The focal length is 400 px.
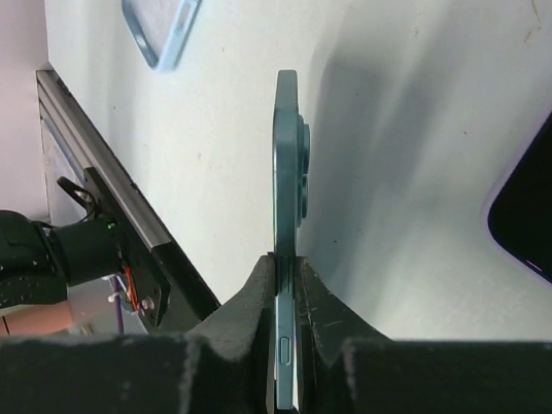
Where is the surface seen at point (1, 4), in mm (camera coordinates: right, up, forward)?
(-336, 248, 507)

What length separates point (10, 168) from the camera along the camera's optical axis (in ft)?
2.130

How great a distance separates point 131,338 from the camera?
0.115 ft

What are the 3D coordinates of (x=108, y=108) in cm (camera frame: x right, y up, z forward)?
(-16.6, 9.8, 40.8)

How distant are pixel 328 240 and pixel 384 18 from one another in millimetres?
105

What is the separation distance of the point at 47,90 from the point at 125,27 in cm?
29.4

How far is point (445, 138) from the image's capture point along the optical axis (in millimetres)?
147

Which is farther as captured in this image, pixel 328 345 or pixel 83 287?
pixel 83 287

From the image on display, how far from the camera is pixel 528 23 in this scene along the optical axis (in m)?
0.119

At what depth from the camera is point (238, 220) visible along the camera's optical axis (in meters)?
0.269

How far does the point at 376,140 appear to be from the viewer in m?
0.171

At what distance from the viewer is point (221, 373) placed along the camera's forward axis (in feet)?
0.126

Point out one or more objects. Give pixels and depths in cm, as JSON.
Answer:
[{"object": "teal phone", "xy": [285, 165], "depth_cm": 12.6}]

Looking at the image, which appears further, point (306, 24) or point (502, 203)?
point (306, 24)

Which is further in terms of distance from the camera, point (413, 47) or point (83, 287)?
point (83, 287)

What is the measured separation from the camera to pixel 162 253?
0.385m

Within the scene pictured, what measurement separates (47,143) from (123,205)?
0.910 feet

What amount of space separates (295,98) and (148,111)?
0.755 feet
